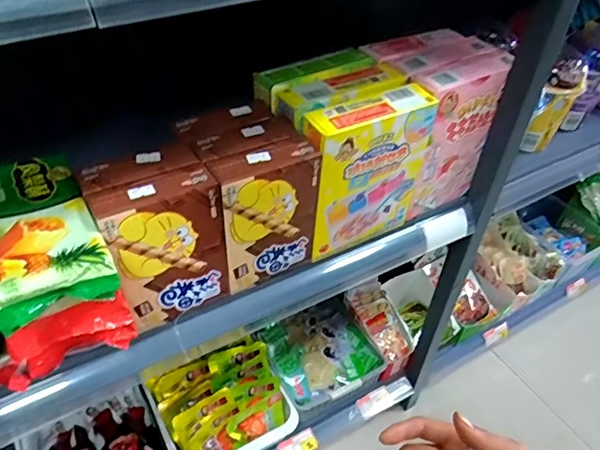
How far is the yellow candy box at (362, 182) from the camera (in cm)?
54.8
